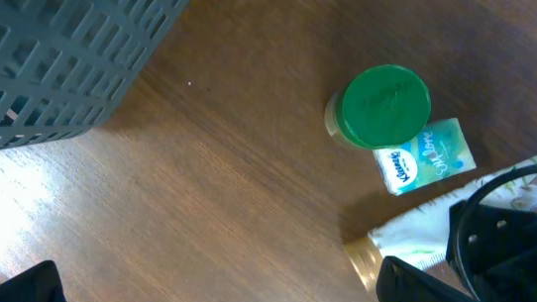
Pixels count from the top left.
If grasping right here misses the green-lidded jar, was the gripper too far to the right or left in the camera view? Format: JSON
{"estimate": "left"}
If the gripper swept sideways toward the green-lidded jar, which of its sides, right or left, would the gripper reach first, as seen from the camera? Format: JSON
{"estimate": "left"}
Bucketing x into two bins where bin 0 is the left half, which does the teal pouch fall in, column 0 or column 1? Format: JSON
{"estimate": "column 1"}
